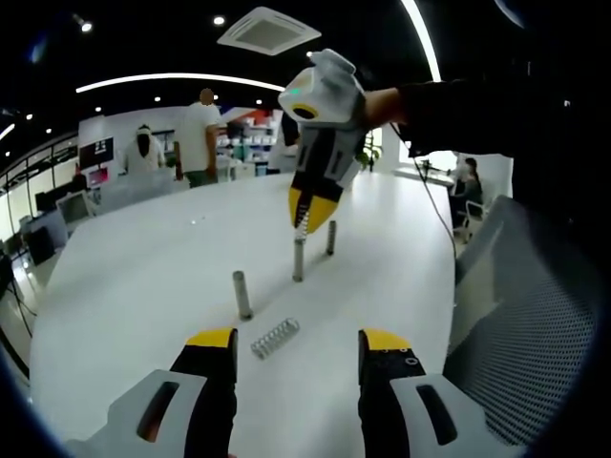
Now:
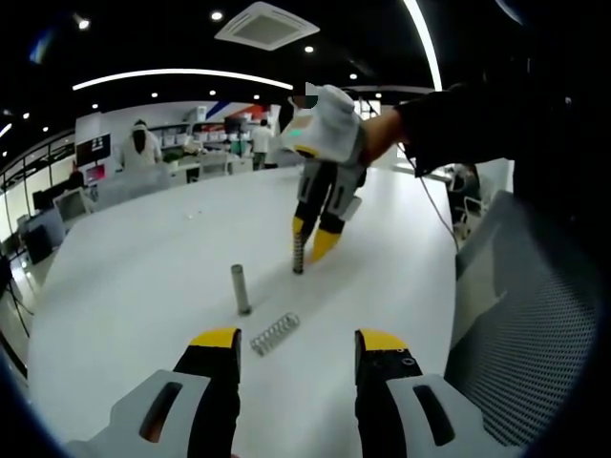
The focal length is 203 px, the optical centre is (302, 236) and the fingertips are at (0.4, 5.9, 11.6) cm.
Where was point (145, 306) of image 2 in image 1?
[148, 311]
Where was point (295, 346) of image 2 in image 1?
[296, 350]
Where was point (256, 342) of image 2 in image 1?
[256, 345]
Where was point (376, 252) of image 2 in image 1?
[378, 257]
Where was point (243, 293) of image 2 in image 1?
[245, 298]
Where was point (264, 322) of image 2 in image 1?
[265, 326]
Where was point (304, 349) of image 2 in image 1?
[303, 353]
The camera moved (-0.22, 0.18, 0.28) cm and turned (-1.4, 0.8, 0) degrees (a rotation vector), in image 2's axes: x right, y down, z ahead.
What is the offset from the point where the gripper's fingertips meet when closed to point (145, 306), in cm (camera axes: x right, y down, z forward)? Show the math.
In image 1: (148, 311)
Lens distortion: too large to triangulate
Depth ≈ 18.6 cm
Right of the camera ≈ -19.7 cm
Down from the camera ≈ 8.8 cm
From the fingertips = (right, down, depth) - fingertips = (-19.7, 8.8, 18.6) - (0.4, 5.9, 11.6) = (-20.1, 2.9, 7.0) cm
If I closed now, would that point be between the fingertips? no
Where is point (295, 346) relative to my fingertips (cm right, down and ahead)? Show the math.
In image 1: (296, 350)
Lens distortion: too large to triangulate
Depth ≈ 16.8 cm
Right of the camera ≈ -0.7 cm
Down from the camera ≈ 10.1 cm
From the fingertips = (right, down, depth) - fingertips = (-0.7, 10.1, 16.8) - (0.4, 5.9, 11.6) = (-1.1, 4.2, 5.2) cm
If I closed now, would that point be between the fingertips? no
